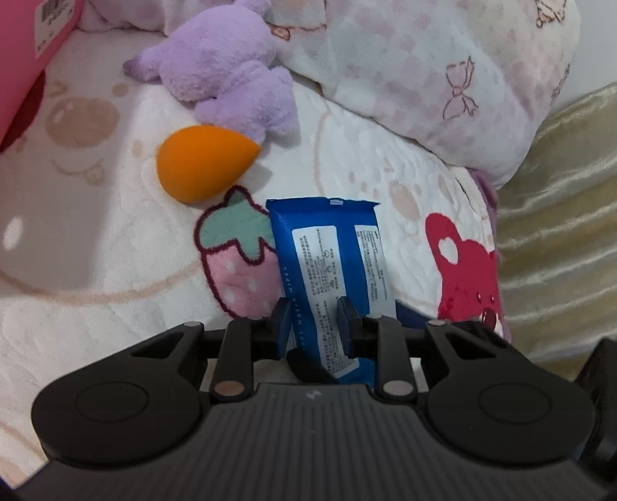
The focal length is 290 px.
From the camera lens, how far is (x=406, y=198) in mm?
266

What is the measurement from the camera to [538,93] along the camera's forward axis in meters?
0.27

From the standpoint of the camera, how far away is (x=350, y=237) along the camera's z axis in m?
0.18

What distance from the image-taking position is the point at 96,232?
0.369 ft

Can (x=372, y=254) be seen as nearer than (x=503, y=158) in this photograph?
Yes

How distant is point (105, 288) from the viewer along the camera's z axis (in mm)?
109

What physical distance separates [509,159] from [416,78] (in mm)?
225

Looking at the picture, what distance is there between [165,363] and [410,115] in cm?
29.3

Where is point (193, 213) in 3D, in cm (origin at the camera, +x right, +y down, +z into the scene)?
(-6.4, -1.3, 14.7)

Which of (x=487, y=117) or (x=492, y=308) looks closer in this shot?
(x=487, y=117)

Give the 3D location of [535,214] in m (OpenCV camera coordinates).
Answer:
(0.589, -0.062, 0.591)

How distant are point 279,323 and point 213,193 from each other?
0.08 m

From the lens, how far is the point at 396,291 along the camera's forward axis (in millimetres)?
220

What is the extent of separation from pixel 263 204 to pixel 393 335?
4.55 inches

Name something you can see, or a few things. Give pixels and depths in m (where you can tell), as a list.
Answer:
- orange sponge [200,165]: 0.126 m
- cream printed blanket [96,239]: 0.112 m
- pink box [35,42]

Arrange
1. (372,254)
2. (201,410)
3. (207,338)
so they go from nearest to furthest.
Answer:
(201,410) → (207,338) → (372,254)

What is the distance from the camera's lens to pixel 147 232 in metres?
0.13

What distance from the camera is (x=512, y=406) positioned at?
0.04m
